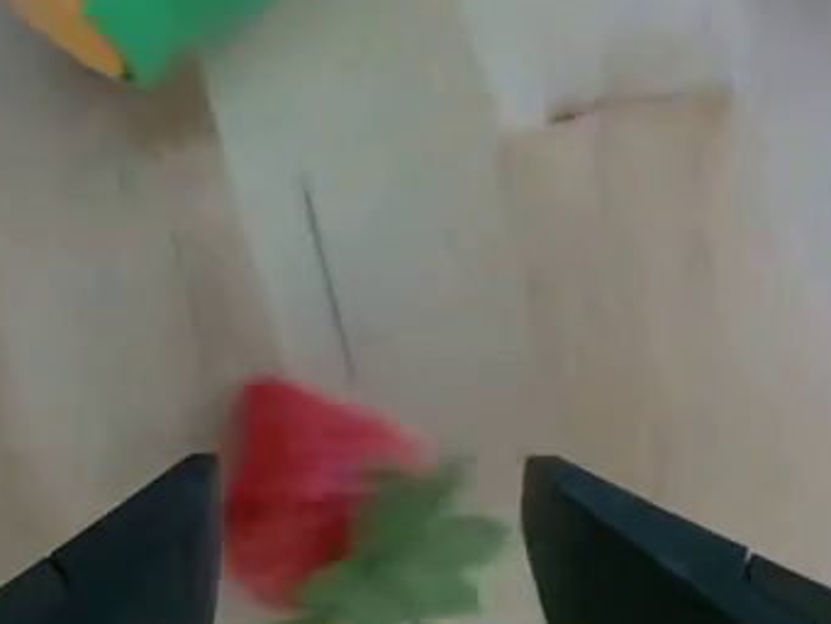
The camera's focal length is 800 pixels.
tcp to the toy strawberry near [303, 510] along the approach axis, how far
The toy strawberry near [303, 510] is 18 millimeters ahead.
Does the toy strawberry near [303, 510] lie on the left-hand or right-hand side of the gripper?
Left, no doubt.
